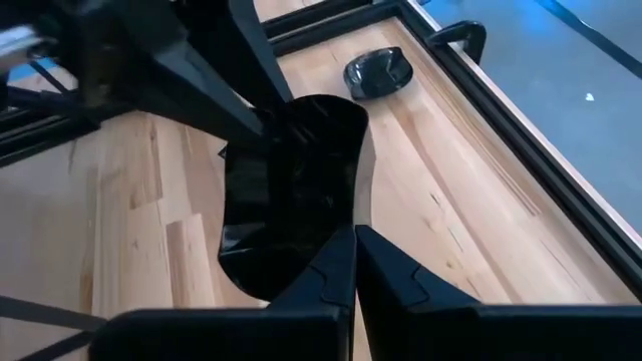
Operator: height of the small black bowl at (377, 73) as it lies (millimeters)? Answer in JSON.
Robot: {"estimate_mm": 29}
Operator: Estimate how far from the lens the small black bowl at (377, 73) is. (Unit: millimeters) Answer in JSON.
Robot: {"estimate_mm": 430}
